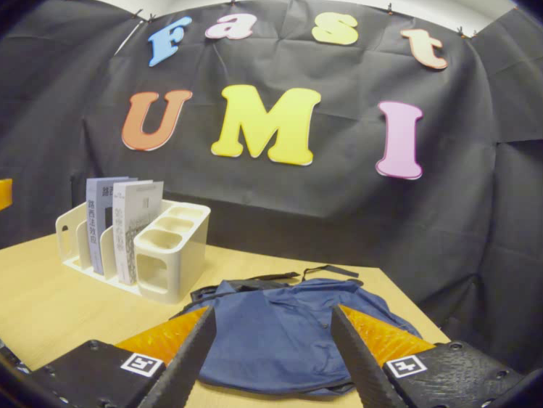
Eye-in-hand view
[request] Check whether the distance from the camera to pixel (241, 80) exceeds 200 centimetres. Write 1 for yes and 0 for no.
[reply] 0
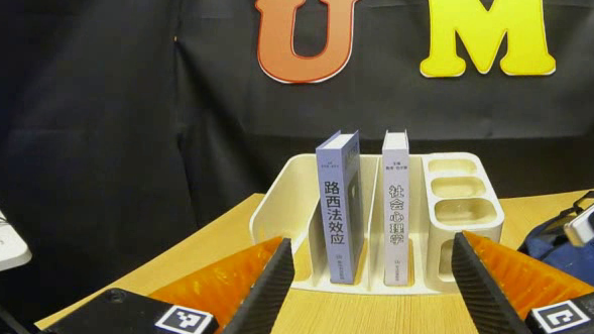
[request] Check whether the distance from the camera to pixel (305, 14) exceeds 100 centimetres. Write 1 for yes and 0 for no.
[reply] 0
